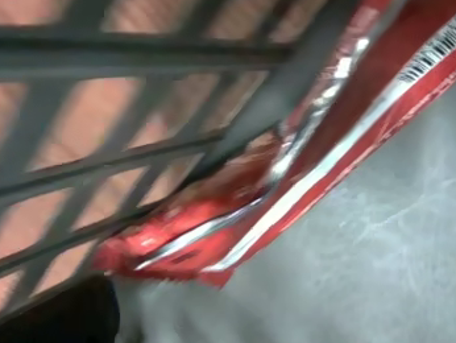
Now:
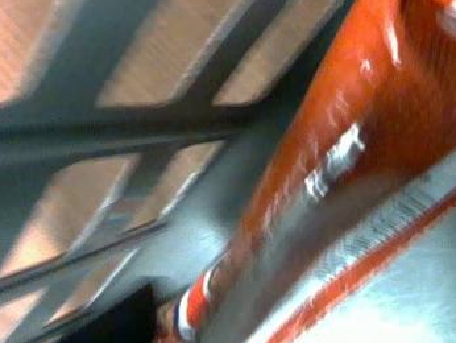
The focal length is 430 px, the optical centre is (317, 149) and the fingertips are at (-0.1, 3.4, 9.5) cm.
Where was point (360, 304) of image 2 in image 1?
[440, 115]
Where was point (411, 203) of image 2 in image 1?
out of view
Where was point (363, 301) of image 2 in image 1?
[438, 112]
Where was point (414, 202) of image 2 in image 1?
out of view
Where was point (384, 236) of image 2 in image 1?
out of view
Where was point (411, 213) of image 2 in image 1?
out of view
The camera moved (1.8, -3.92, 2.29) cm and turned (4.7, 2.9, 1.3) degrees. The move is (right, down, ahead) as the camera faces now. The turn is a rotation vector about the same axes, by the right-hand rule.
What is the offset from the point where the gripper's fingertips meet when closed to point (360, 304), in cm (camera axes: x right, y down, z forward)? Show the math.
Same point in image 1: (440, 115)
Lens distortion: small
Without the rotation = (440, 115) rotated by (-4.7, -2.9, -1.3) degrees = (416, 148)
Shift in y = 148 - 304 = -156 px
Pixels from centre = 148 - 149 = -1 px
Depth = (focal length * move down - pixels from centre * move ahead) / shift = (430 * (-3.92) - (-1) * 2.29) / (-156) = (-1685.6 - (-2.29)) / (-156) = -1683.31 / (-156) = 10.8 cm
Right of the camera = (x - centre x) * depth / focal length = (360 - 317) * 10.8 / 430 = 1.1 cm
Down from the camera = (y - centre y) * depth / focal length = (304 - 149) * 10.8 / 430 = 3.9 cm
From the fingertips = (right, down, depth) - fingertips = (1.1, 3.9, 10.8) - (-0.1, 3.4, 9.5) = (1.2, 0.5, 1.3) cm
Would the fingertips close on that exact spot? maybe
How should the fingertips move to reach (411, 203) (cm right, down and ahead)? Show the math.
Same point in image 1: out of view, so can't triangulate
Depth by eye ≈ 8.3 cm
Right of the camera = (x - centre x) * depth / focal length = (411 - 317) * 8.3 / 430 = 1.8 cm
Down from the camera = (y - centre y) * depth / focal length = (203 - 149) * 8.3 / 430 = 1.0 cm
From the fingertips = (right, down, depth) - fingertips = (1.8, 1.0, 8.3) - (-0.1, 3.4, 9.5) = (1.9, -2.4, -1.2) cm
Would the fingertips close on that exact spot? no
